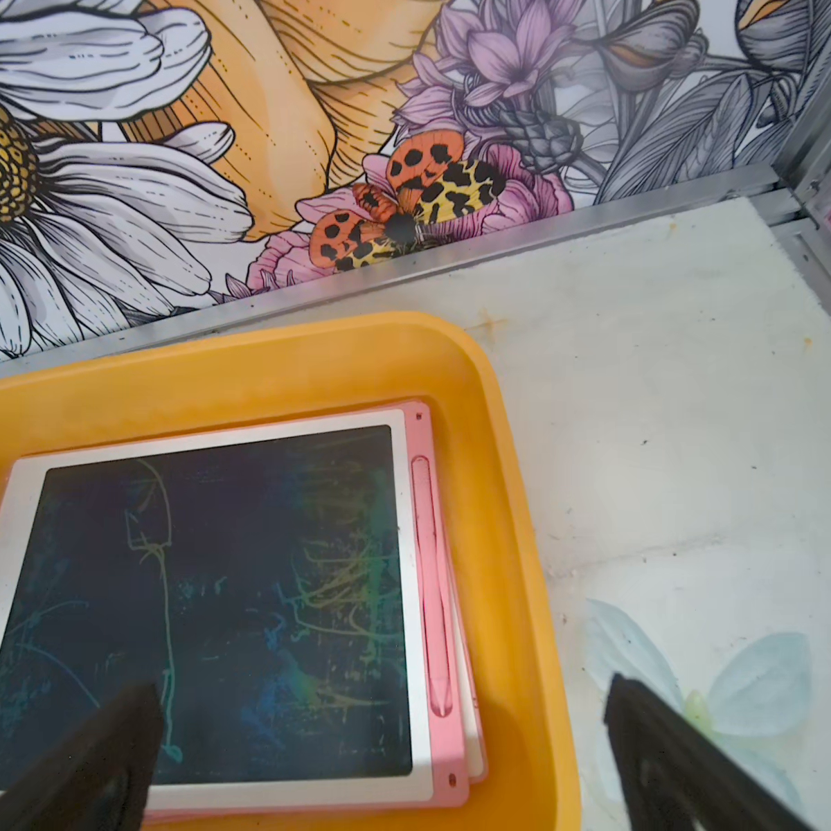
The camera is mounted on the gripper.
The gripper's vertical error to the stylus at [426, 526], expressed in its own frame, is 6.9 cm down.
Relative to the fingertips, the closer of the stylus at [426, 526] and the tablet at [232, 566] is the stylus.
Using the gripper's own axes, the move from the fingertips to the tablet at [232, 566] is 8.8 cm to the left, 9.2 cm down and 14.1 cm forward.
